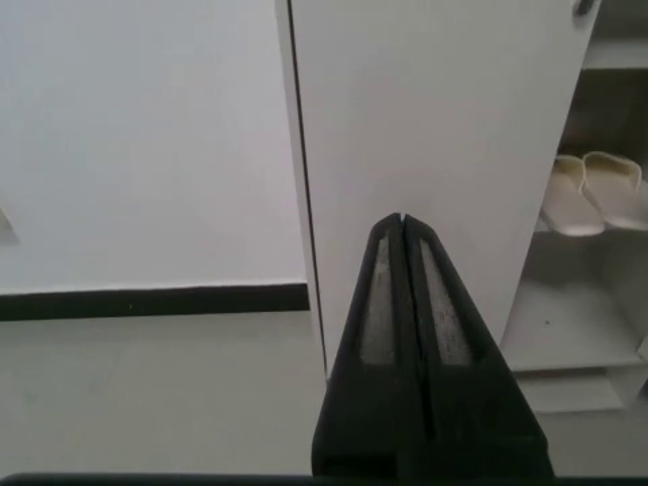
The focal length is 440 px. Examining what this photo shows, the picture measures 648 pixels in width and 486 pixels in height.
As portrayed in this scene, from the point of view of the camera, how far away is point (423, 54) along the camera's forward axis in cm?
33.2

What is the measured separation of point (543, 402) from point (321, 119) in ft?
1.923

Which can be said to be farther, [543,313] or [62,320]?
[62,320]

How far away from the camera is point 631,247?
61.2cm

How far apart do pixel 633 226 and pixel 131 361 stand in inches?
31.61

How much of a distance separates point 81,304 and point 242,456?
425mm

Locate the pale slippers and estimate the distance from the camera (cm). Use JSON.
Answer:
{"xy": [593, 193], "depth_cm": 53.4}

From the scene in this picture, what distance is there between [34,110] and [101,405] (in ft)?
1.520

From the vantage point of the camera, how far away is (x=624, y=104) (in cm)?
60.1

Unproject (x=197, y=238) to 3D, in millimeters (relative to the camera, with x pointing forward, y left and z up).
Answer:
(771, 211, 8)

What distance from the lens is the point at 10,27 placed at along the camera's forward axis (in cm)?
58.3

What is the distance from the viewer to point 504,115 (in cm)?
36.2

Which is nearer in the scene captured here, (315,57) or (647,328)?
(315,57)

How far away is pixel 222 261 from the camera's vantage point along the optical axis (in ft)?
2.623

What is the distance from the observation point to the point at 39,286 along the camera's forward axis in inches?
33.24

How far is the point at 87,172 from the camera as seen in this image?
0.701 m

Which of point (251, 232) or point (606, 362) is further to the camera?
point (251, 232)

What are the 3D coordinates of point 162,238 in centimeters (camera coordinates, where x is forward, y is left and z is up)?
(77.3, 26.9, 0.8)
